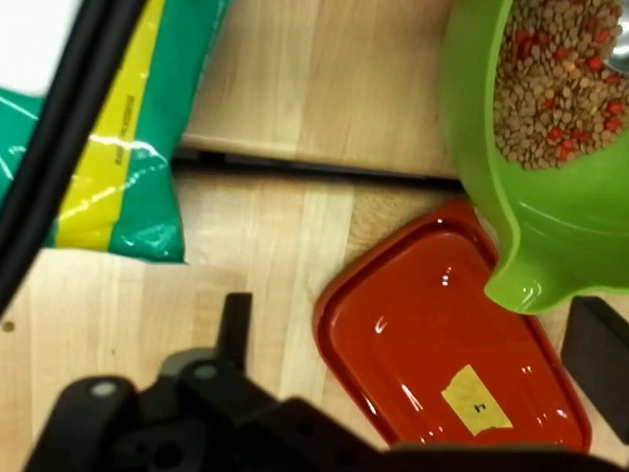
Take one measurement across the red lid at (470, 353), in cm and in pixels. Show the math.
Real size ≈ 11.7 cm
Endpoints: (365, 416), (532, 317)
Size in the image = √((532 − 365)² + (416 − 317)²) = 194 px
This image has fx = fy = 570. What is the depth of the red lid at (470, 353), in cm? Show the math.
Distance = focal length × real size ÷ size in the image = 570 × 11.7 ÷ 194 = 34.4 cm
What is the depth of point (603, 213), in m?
0.310
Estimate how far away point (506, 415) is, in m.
0.371
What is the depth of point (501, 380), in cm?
36.0
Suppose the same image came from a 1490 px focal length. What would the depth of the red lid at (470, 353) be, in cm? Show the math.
Distance = focal length × real size ÷ size in the image = 1490 × 11.7 ÷ 194 = 89.9 cm
